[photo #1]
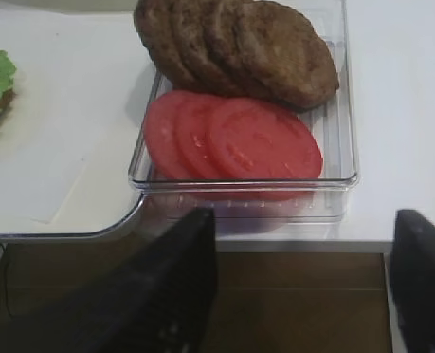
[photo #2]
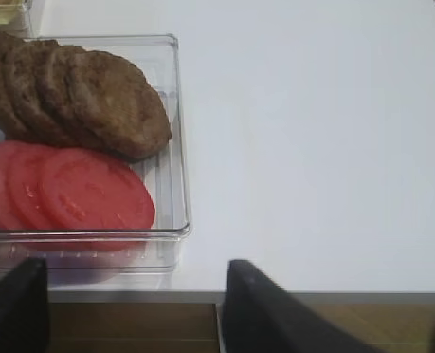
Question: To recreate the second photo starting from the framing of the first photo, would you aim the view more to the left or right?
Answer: Right.

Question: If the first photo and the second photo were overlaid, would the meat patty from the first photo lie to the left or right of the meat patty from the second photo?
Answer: Right.

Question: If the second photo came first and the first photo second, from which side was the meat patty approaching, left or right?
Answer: Left.

